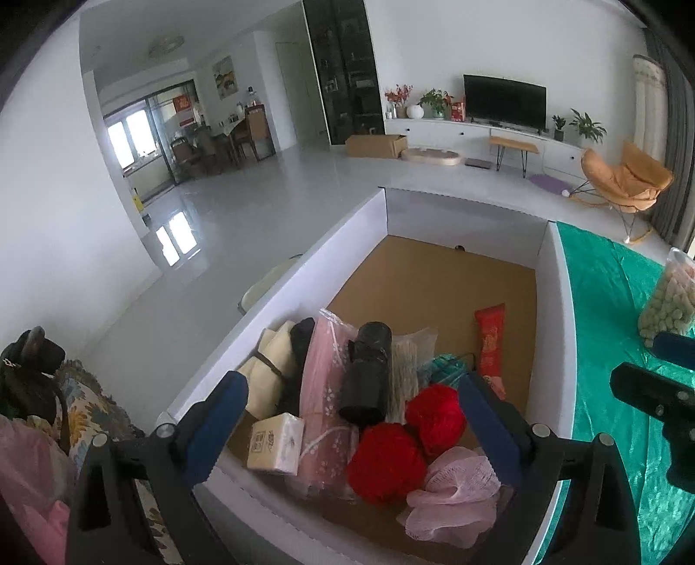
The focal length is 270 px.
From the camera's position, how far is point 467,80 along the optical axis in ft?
6.138

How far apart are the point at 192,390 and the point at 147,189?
510.4 centimetres

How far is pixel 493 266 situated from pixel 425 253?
129 mm

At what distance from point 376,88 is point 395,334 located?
3.225 meters

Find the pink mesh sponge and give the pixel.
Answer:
[451,496]

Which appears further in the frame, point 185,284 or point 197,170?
point 197,170

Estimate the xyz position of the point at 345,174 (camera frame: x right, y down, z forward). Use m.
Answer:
(-0.079, -1.239, 2.494)

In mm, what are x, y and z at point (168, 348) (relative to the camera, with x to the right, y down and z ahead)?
(-1117, 305, 1322)

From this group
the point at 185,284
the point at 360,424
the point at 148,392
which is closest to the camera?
the point at 360,424

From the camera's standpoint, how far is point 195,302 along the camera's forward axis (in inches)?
61.47

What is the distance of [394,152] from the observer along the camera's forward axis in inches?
101.58

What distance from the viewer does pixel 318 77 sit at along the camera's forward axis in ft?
8.513

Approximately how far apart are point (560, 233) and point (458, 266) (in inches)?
12.95

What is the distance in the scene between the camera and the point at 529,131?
1.863 m

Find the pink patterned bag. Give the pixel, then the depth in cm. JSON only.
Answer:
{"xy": [321, 391], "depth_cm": 21.8}

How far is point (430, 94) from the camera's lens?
2203 mm

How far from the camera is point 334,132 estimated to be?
3.092 meters

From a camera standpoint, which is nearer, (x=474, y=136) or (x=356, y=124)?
(x=474, y=136)

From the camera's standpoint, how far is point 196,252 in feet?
6.569
